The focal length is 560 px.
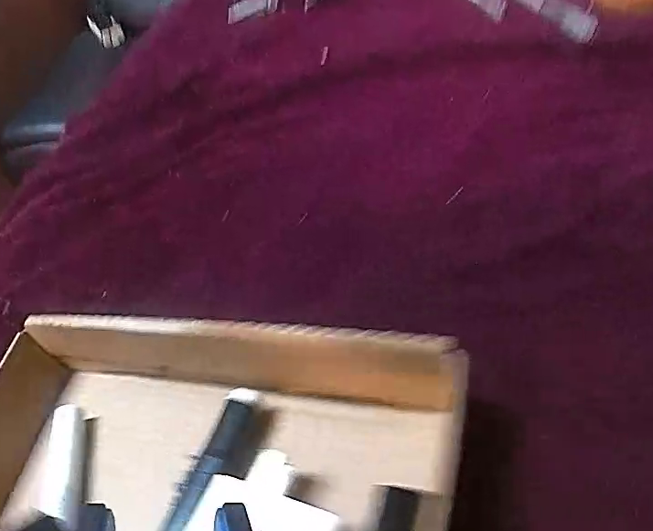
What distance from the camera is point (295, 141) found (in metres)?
0.322

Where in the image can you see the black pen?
[190, 498]

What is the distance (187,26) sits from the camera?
52.1cm

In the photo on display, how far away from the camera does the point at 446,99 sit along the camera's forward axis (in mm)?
306

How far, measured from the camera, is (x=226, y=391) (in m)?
0.219

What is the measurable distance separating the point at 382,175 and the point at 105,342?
15.5cm

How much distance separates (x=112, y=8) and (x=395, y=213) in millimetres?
1426

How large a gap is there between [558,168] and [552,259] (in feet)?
0.181

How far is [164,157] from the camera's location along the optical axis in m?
0.359

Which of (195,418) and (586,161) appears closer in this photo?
(195,418)

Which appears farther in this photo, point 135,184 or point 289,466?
point 135,184

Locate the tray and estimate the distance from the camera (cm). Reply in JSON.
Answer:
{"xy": [245, 347], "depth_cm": 19.5}

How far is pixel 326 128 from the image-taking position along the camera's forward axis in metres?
0.322

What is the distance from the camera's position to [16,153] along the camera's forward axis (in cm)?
116.0

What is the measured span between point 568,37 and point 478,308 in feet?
0.710

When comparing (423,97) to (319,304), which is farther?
(423,97)

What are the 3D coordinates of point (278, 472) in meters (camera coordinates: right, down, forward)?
(-0.015, 0.070, 0.183)

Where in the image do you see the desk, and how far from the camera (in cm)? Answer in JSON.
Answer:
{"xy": [556, 187], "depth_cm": 24.2}

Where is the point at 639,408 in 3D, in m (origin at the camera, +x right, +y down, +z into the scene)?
(0.111, 0.041, 0.169)

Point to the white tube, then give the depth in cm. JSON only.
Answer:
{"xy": [62, 461], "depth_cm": 21.3}

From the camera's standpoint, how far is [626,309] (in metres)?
0.194
